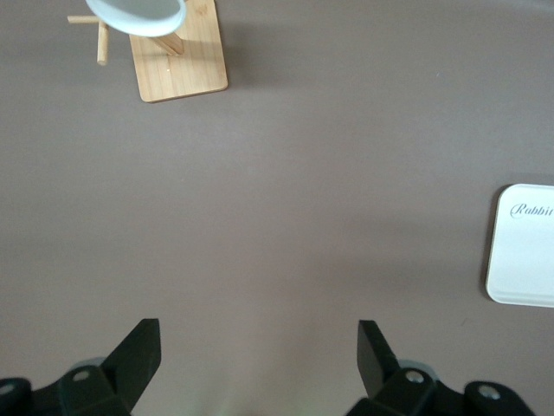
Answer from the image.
the surface at x=244, y=333 to the surface at x=493, y=295 dist	18.7 inches
the surface at x=527, y=288 range from camera	24.3 inches
the surface at x=112, y=325 camera depth	26.2 inches
the surface at x=342, y=95 depth	23.4 inches
range to the surface at x=526, y=139	23.2 inches
